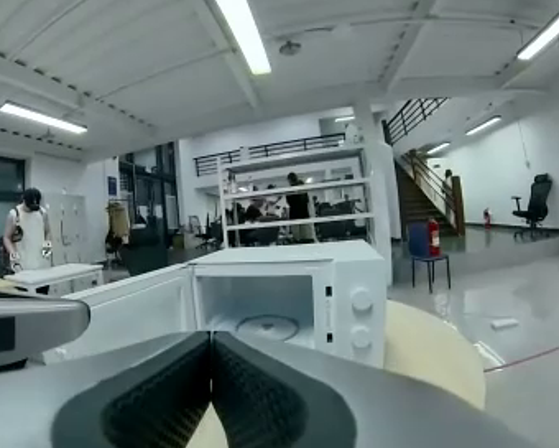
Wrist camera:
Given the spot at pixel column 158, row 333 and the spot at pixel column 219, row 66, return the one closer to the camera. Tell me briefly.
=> The spot at pixel column 158, row 333 sits closer.
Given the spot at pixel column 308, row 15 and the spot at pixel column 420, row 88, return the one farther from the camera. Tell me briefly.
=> The spot at pixel column 420, row 88, it's more distant.
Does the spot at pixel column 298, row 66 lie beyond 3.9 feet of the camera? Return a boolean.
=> True
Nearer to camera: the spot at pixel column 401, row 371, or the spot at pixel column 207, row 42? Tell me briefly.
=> That would be the spot at pixel column 401, row 371.
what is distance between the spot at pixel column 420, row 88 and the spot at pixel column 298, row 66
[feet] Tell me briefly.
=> About 6.0 feet, straight-line.
